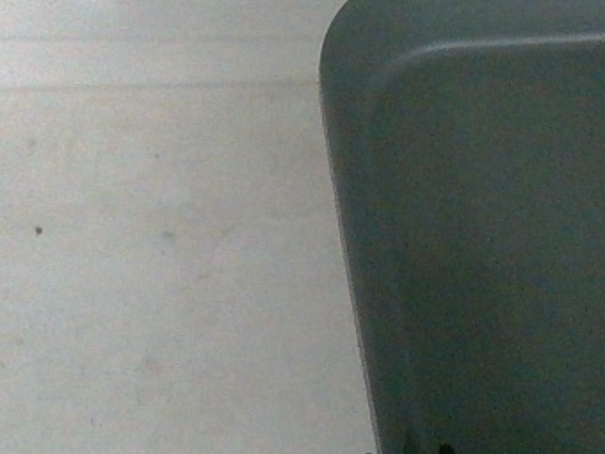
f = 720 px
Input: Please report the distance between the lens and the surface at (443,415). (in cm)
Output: about 10.7 cm
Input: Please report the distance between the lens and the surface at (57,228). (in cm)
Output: about 26.1 cm
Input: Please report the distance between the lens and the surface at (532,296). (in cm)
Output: about 12.0 cm
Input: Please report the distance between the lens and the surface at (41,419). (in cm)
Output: about 20.9 cm
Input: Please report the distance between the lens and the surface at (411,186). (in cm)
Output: about 13.7 cm
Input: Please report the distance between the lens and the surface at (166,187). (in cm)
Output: about 27.7 cm
